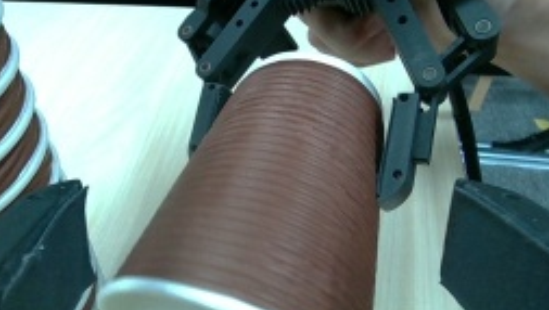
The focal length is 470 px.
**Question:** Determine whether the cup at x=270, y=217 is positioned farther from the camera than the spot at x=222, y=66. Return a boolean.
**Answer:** False

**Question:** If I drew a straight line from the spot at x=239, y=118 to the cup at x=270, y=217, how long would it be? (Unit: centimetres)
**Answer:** 5.0 cm.

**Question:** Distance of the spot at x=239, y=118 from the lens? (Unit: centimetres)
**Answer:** 16.4 cm.

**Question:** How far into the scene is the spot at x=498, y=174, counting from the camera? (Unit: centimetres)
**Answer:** 128.5 cm.

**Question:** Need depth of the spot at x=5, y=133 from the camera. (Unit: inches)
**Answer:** 5.2 in.

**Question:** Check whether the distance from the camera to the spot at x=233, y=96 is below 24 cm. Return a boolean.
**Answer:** True

